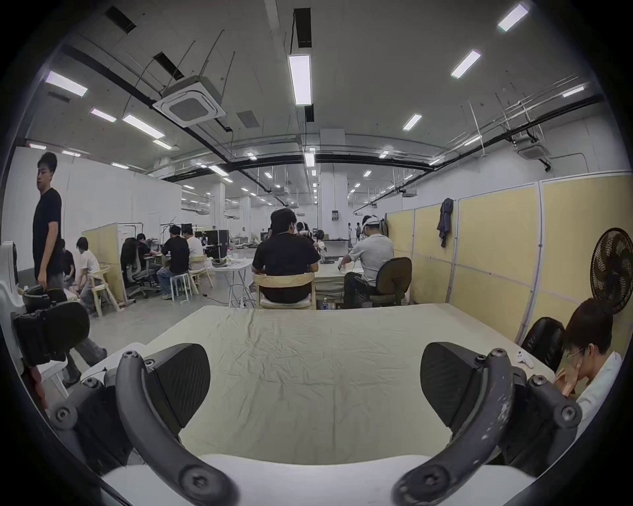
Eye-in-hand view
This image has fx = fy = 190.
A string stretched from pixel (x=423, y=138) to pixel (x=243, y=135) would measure 7.51 meters.
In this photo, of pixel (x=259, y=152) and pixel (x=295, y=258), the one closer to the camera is pixel (x=295, y=258).
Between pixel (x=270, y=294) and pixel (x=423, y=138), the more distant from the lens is pixel (x=423, y=138).
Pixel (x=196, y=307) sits 2.36 meters from the camera.
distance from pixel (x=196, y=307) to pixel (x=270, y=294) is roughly 1.65 meters
